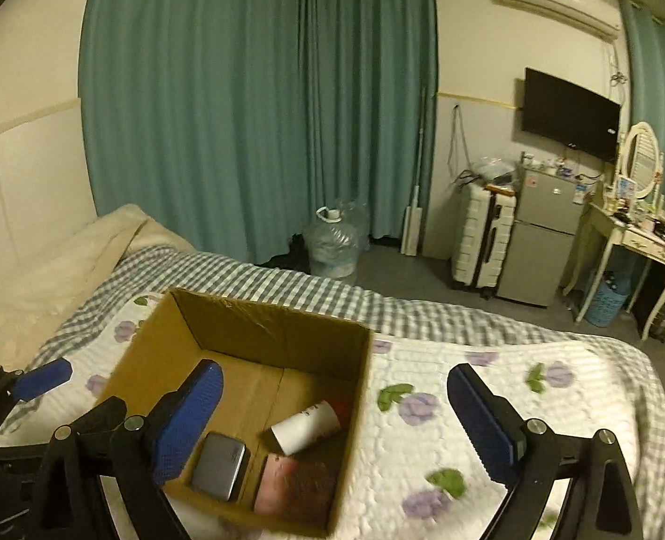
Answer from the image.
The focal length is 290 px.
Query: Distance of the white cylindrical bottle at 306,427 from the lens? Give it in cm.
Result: 24.8
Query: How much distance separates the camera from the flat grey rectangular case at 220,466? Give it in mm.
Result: 207
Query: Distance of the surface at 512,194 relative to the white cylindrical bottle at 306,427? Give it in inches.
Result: 59.6
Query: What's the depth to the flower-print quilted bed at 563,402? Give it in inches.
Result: 9.1
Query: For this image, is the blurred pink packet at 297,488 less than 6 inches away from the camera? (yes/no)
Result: no
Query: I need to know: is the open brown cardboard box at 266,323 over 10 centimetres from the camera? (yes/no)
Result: yes
